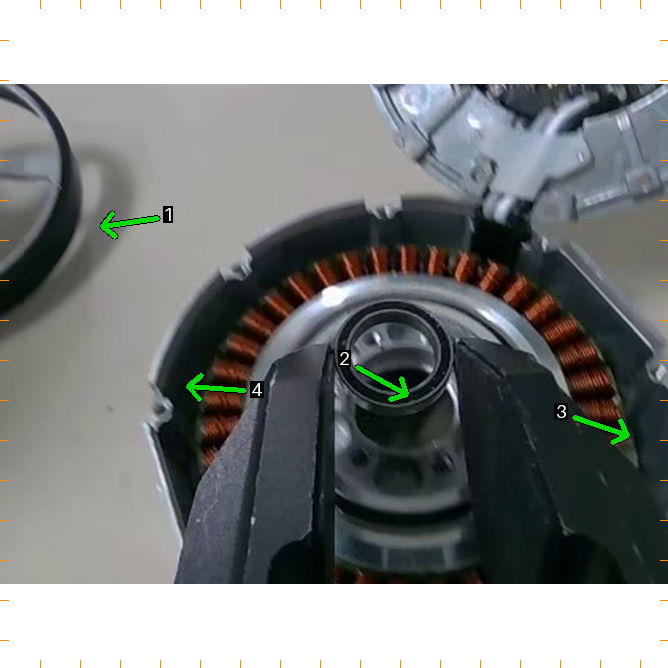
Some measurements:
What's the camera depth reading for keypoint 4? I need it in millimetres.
123
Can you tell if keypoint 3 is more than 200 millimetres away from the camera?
no
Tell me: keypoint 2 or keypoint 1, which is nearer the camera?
keypoint 2
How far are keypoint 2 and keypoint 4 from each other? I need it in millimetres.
46
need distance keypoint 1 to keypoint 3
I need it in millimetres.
152
